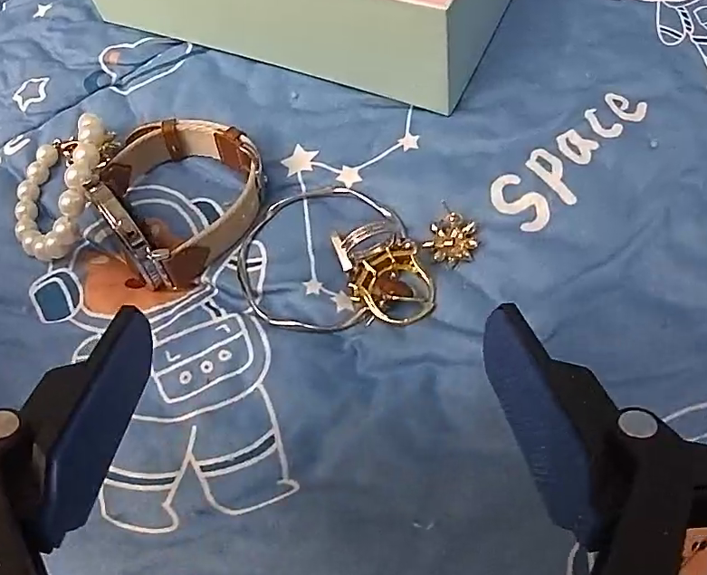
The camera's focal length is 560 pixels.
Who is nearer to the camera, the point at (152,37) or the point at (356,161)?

the point at (356,161)

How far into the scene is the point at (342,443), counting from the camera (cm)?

15 cm

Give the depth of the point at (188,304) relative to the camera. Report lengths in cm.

17 cm

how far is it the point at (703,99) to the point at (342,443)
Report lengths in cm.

18 cm

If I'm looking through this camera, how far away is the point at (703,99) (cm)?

18 cm

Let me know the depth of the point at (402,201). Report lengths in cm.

18 cm

